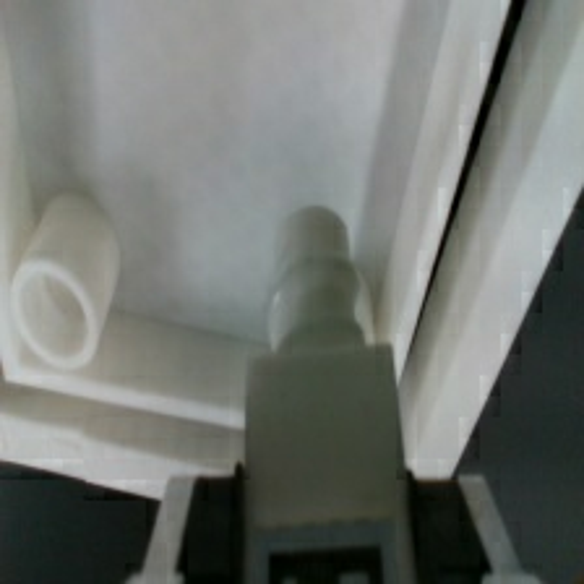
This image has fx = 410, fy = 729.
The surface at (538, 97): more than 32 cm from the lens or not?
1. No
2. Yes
1

